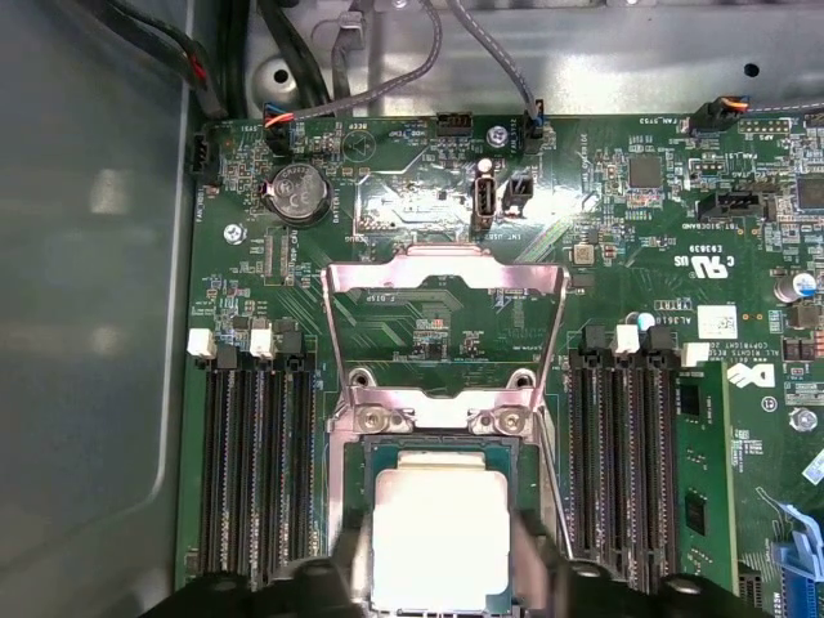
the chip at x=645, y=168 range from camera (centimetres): 17.9
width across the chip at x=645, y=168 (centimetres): 1.1
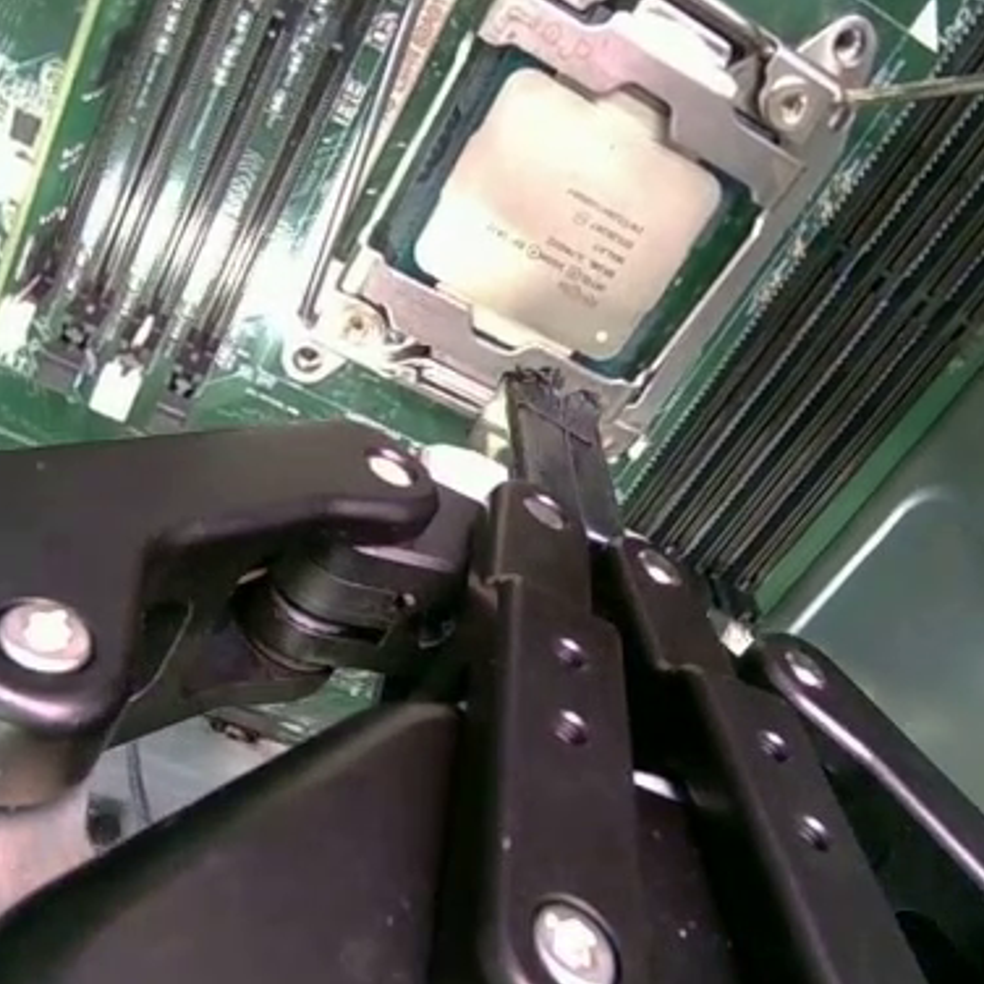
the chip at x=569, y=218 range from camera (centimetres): 17.8
